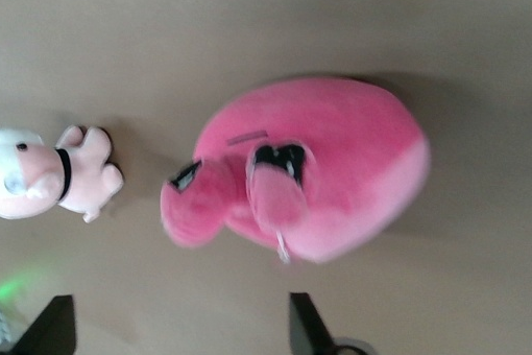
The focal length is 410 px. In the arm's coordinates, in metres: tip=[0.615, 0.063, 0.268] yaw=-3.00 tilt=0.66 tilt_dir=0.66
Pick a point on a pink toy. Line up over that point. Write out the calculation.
Pink toy: pixel (307, 165)
Spot straight below the gripper: (266, 217)
Gap right in the picture: about 0.009 m
Gap up in the picture: about 0.021 m
Picture right, in the arm's axes = (cos(yaw), sin(yaw)) = (cos(-3.00), sin(-3.00)) = (-0.990, -0.141)
Picture up, in the arm's axes = (-sin(yaw), cos(yaw)) = (0.141, -0.990)
Move = gap right * picture right + gap up * picture up = 0.009 * (-0.990, -0.141) + 0.021 * (0.141, -0.990) = (-0.006, -0.022) m
Goal = tip + move = (0.615, 0.063) + (-0.006, -0.022) = (0.609, 0.041) m
Length of the move = sqrt((-0.006)^2 + (-0.022)^2) = 0.023 m
Lined up to begin with (within 0.02 m)? 0.023 >= 0.02, so no
